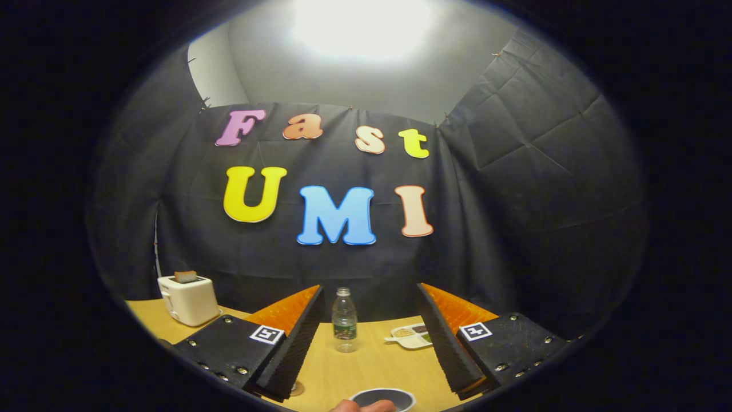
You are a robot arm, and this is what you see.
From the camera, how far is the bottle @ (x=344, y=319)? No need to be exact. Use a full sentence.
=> The scene depth at the bottle @ (x=344, y=319) is 15 inches.
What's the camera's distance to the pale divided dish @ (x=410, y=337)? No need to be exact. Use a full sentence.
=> From where the picture was taken, the pale divided dish @ (x=410, y=337) is about 16 inches away.
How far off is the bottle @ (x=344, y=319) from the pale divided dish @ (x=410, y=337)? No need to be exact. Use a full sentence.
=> The pale divided dish @ (x=410, y=337) and the bottle @ (x=344, y=319) sit about 8 inches from each other.
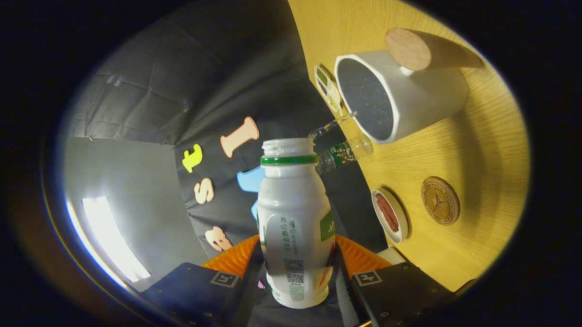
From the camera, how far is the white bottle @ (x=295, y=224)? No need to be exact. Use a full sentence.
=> The scene depth at the white bottle @ (x=295, y=224) is 3 inches.
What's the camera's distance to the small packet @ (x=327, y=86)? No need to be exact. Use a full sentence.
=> From where the picture was taken, the small packet @ (x=327, y=86) is about 16 inches away.
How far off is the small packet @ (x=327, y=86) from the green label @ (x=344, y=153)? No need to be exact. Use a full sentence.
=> The green label @ (x=344, y=153) and the small packet @ (x=327, y=86) sit about 10 inches from each other.
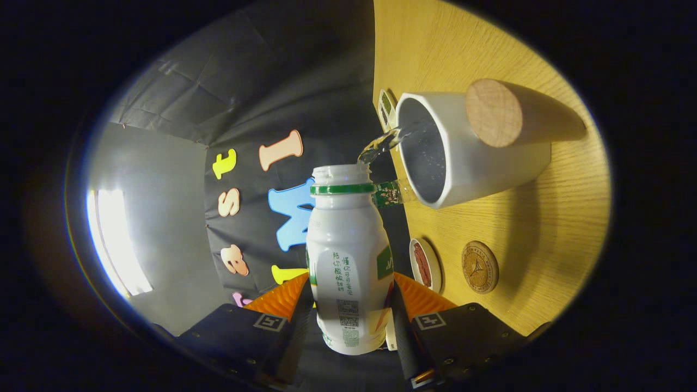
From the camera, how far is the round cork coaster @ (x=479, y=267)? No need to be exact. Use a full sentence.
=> The scene depth at the round cork coaster @ (x=479, y=267) is 6 inches.
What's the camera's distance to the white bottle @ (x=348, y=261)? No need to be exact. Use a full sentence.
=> From where the picture was taken, the white bottle @ (x=348, y=261) is about 4 inches away.
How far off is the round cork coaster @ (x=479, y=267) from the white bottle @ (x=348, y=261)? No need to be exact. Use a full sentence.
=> The white bottle @ (x=348, y=261) and the round cork coaster @ (x=479, y=267) sit about 7 inches from each other.
